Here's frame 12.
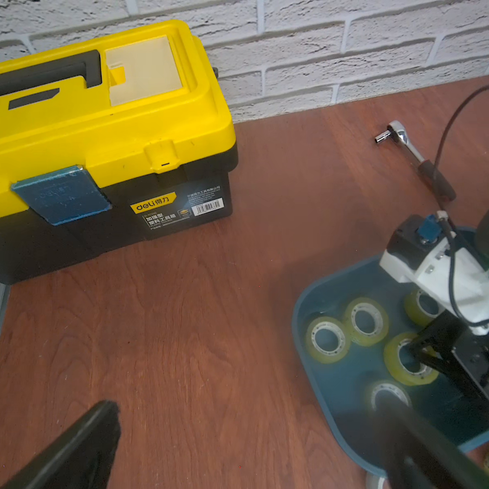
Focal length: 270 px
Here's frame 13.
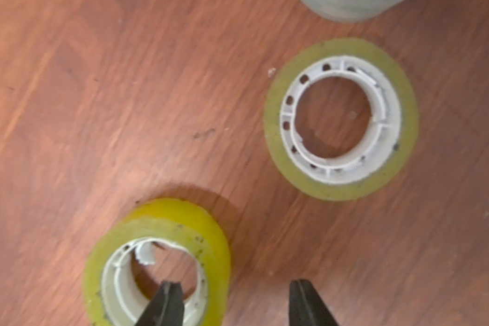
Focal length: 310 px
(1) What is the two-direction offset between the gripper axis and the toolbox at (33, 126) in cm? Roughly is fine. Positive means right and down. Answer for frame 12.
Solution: -20, -7
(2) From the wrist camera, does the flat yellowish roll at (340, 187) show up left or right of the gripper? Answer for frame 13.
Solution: right
